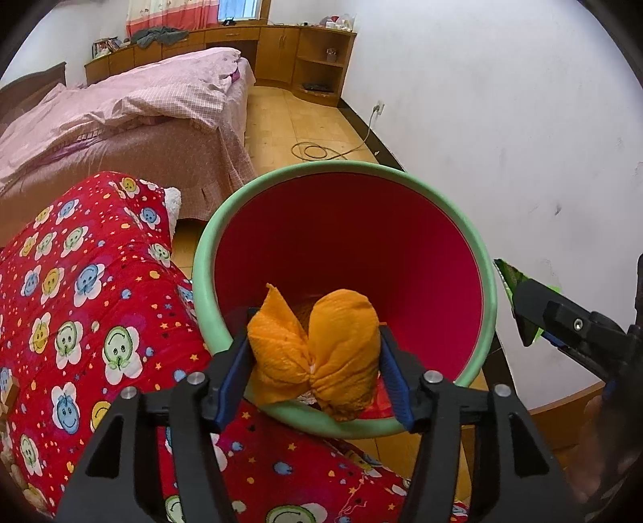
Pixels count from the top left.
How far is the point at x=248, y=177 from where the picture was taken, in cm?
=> 72.4
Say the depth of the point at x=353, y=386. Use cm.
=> 9.2
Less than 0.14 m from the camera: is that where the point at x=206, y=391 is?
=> Yep
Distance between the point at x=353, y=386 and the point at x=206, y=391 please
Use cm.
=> 5.7
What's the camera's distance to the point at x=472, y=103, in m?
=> 0.665
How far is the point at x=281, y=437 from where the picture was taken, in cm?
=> 10.7
